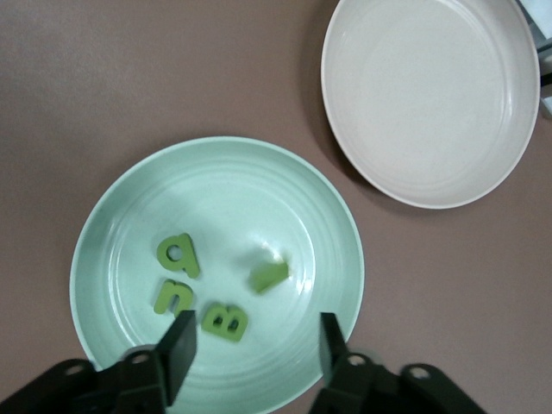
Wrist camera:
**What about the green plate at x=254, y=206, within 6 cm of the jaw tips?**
no

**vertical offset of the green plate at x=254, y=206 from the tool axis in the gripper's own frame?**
up 5.8 cm

